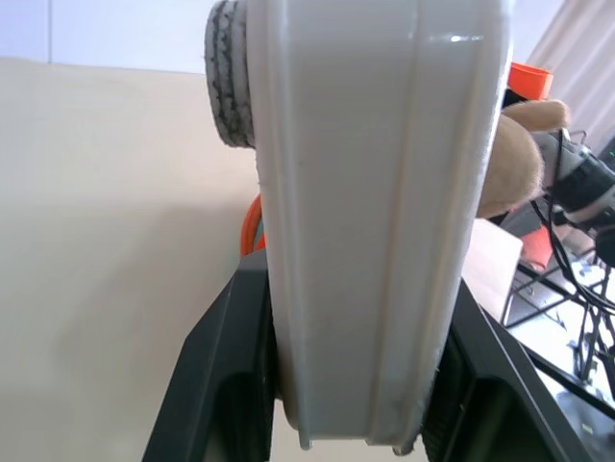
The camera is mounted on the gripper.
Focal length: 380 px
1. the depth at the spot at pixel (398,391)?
Roughly 6.4 cm.
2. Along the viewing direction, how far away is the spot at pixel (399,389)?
Around 6.4 cm.
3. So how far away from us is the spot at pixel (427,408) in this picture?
Maybe 6.7 cm.
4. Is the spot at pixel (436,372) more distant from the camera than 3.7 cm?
yes
